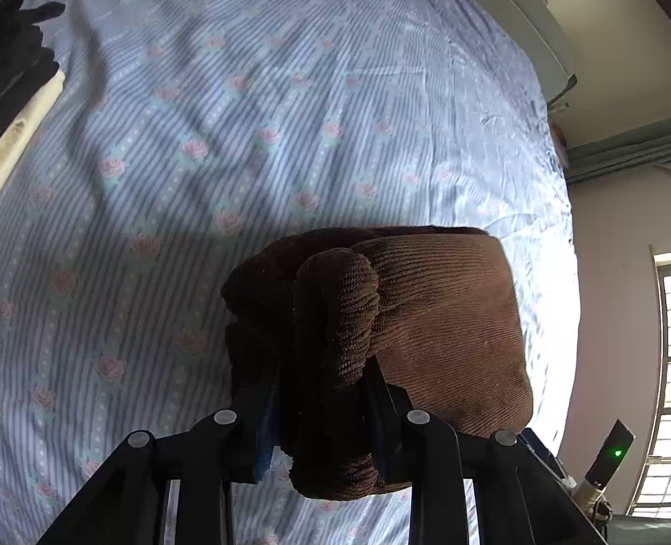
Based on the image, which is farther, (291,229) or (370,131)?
(370,131)

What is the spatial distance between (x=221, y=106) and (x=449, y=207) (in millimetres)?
282

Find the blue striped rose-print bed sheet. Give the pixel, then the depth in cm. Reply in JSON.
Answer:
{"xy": [229, 132], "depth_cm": 21.1}

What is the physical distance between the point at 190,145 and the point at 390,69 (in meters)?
0.300

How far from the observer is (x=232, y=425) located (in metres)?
0.067

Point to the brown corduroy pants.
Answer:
(439, 328)

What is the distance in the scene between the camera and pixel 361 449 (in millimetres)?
85

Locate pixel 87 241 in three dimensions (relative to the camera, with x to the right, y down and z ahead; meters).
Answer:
(-0.167, -0.024, 0.146)

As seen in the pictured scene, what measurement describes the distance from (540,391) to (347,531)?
49.3 cm

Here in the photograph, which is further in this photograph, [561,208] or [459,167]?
[561,208]

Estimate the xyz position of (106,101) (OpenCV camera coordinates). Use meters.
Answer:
(-0.183, -0.144, 0.154)

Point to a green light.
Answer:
(618, 453)

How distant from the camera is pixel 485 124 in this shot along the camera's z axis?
47.1cm

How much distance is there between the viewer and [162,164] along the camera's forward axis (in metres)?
0.180

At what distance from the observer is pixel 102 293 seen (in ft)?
0.487

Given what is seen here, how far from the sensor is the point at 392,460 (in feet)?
0.198

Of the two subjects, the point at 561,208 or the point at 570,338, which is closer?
the point at 570,338

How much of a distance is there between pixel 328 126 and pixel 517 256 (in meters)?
0.392

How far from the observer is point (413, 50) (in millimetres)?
391

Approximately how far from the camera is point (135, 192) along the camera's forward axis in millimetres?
167
